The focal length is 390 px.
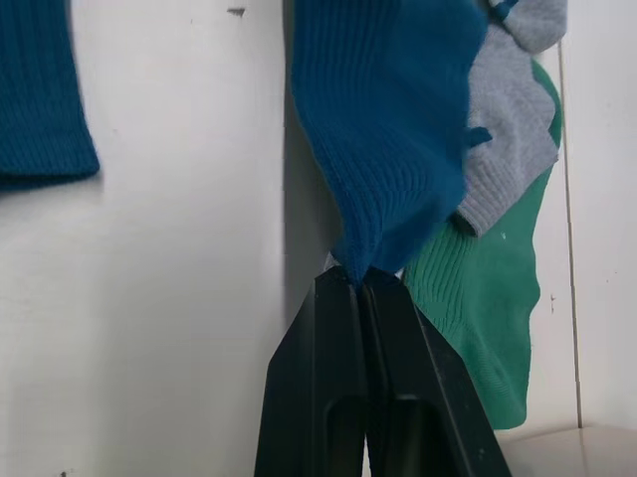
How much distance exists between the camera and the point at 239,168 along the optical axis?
13.6cm

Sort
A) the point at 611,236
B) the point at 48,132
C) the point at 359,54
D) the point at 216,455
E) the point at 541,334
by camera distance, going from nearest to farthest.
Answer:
the point at 48,132
the point at 216,455
the point at 359,54
the point at 541,334
the point at 611,236

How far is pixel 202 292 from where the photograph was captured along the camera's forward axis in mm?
126

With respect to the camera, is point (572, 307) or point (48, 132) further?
point (572, 307)

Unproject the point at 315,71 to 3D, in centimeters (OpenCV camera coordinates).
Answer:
(-0.2, -6.2, 14.5)

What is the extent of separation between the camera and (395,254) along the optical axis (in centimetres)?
13.3

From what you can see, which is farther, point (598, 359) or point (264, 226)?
point (598, 359)

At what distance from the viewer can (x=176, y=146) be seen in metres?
0.126

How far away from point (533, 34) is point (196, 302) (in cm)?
23.3

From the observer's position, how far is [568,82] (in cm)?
26.0

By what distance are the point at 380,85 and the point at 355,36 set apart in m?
0.021

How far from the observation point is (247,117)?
139 millimetres

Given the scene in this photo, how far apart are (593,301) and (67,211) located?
29.7 cm

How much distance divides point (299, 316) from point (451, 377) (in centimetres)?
2.9

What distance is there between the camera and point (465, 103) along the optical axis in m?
0.160

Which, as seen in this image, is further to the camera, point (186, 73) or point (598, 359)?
point (598, 359)

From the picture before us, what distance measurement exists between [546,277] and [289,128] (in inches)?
7.03

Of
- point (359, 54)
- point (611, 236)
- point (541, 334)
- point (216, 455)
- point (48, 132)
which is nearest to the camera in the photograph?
point (48, 132)

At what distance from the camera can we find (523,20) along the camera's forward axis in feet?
0.711

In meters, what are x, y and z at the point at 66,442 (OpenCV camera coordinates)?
(-0.069, 0.056, 0.105)

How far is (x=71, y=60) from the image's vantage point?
110mm

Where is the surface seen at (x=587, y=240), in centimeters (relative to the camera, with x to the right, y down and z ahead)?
(17.9, 0.3, 25.6)

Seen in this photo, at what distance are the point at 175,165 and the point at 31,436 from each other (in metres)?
0.085
